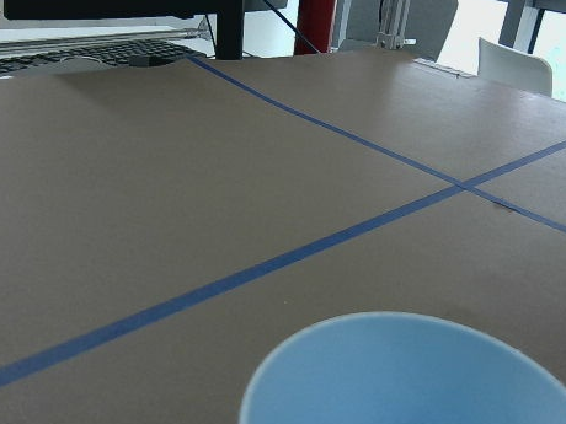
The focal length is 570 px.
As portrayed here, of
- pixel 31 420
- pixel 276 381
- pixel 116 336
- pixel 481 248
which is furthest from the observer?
pixel 481 248

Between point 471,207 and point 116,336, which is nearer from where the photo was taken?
point 116,336

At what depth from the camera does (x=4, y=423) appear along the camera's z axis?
217 mm

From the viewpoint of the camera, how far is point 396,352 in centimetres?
15.4

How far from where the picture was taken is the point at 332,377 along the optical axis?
15.2cm

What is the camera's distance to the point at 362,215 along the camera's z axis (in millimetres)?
392

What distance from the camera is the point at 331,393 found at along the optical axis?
0.502ft

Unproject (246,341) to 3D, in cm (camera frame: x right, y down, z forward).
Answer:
(-1.7, 6.0, 26.8)

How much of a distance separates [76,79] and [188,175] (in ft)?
0.84

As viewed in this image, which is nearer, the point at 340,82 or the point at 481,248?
the point at 481,248

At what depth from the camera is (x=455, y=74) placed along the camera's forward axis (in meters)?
0.84

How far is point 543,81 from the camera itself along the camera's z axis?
4.913 ft

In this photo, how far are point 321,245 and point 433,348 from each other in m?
0.20

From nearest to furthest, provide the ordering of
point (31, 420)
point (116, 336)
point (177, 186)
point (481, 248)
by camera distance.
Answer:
point (31, 420)
point (116, 336)
point (481, 248)
point (177, 186)

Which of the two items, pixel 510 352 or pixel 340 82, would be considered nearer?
pixel 510 352

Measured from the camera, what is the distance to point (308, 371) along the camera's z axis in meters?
0.15

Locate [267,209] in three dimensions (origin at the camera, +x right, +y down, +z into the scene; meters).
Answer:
(-0.010, -0.002, 0.388)

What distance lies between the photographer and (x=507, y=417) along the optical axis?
14.3cm

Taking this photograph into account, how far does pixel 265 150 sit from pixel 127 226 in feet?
0.54

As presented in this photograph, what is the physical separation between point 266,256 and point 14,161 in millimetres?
206

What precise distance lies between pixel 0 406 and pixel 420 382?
0.16 m

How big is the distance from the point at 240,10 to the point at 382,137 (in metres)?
0.36

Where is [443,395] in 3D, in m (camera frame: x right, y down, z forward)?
(0.044, 0.050, 0.154)
